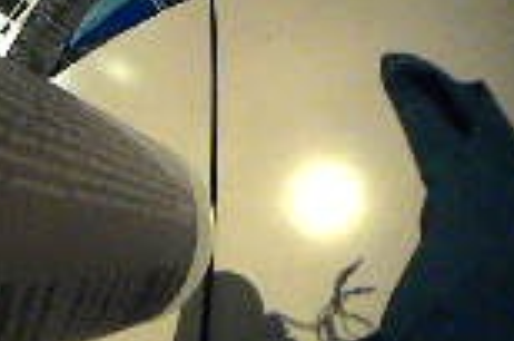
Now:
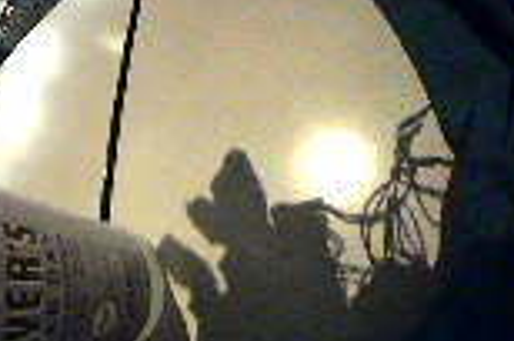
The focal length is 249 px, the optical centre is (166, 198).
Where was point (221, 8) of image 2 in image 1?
[289, 87]
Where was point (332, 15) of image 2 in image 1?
[363, 104]
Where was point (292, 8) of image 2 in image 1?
[338, 96]
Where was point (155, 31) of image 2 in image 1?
[235, 94]
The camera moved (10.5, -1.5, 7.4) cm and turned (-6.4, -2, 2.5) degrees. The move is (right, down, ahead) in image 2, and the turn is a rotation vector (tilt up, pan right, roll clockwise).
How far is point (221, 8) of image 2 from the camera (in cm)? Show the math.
Match in image 1: (289, 87)
Lens distortion: too large to triangulate
Depth ≈ 16.9 cm
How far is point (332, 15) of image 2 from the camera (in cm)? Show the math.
Match in image 1: (363, 104)
Lens distortion: too large to triangulate
Depth ≈ 11.6 cm
